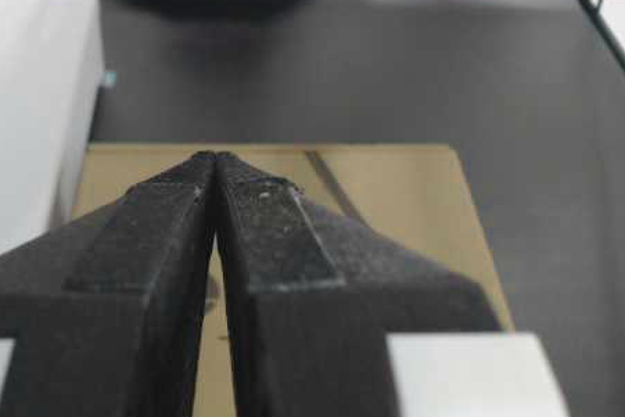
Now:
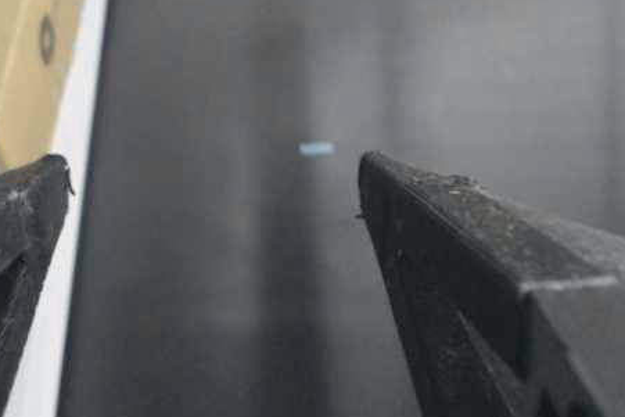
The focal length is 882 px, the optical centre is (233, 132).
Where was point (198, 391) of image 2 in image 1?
out of view
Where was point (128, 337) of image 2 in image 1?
out of view
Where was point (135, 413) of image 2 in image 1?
out of view
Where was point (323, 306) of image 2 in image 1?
out of view
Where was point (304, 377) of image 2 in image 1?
out of view
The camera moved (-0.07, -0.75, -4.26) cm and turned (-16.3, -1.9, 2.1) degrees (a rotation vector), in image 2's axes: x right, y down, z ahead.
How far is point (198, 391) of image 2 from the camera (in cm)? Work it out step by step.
In image 1: out of view, so can't triangulate
Depth ≈ 47.9 cm
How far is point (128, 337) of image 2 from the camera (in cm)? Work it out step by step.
In image 1: out of view, so can't triangulate
Depth ≈ 50.0 cm
